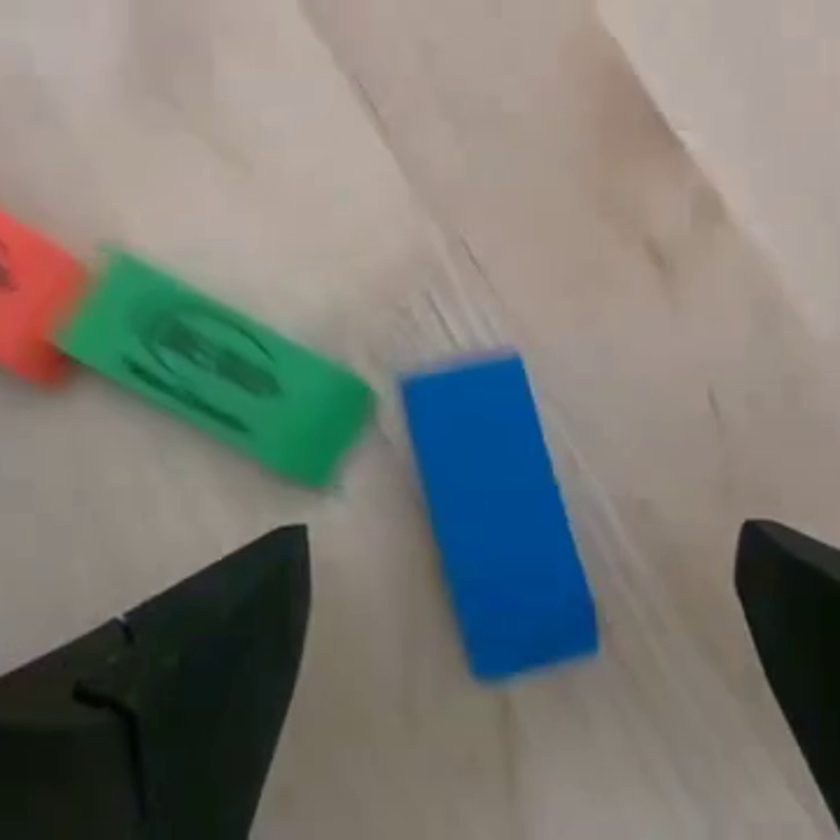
In the left-right direction, how far is the green eraser located at 276,400 from the fingers?
3.9 centimeters left, roughly.
What is the fingertip distance to the blue eraser located at 509,561?
Around 1.0 centimeters, I'd say.
Forward distance along the approach axis, fingertips to the green eraser located at 276,400?
Something like 1.9 centimeters.
